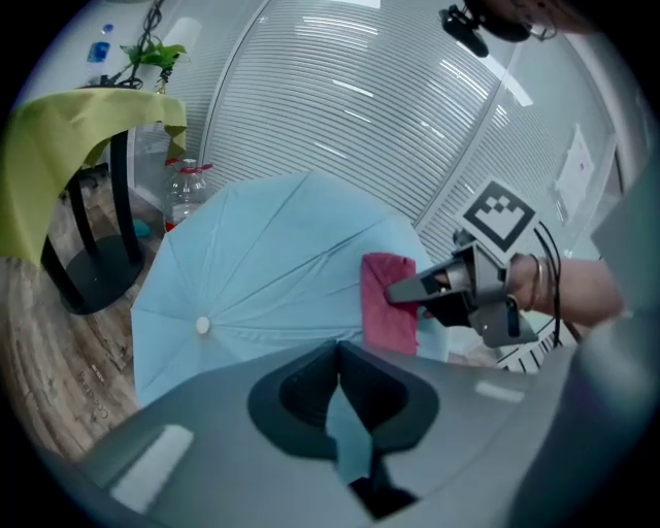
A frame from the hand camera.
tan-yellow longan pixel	not in frame
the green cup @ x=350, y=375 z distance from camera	not in frame
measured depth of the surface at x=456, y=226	0.581 m
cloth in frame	yes
